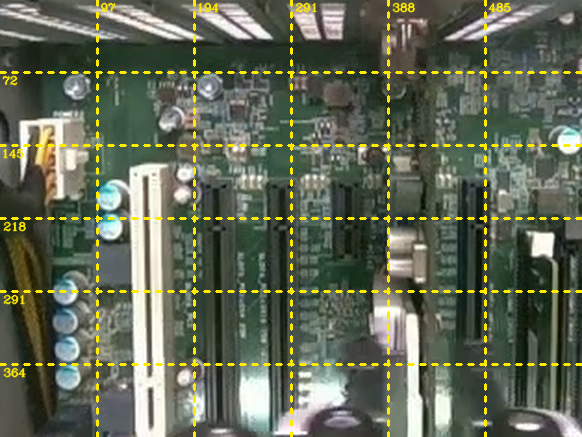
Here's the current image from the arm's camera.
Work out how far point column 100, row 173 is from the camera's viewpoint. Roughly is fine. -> About 24 cm.
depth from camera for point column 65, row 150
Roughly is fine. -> About 22 cm.
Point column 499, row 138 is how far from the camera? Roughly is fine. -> About 23 cm.
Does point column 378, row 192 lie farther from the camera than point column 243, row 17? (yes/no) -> Yes.
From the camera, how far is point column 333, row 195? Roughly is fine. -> About 23 cm.
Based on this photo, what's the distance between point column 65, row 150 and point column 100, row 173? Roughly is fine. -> About 2 cm.
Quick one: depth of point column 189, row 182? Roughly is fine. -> About 23 cm.
